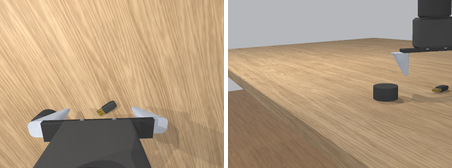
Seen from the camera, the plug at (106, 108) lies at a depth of eighteen centimetres.
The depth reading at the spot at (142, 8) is fifteen centimetres.
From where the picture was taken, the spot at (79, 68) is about seventeen centimetres away.
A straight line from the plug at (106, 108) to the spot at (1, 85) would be nineteen centimetres long.
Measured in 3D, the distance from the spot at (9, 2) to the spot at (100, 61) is fifteen centimetres.
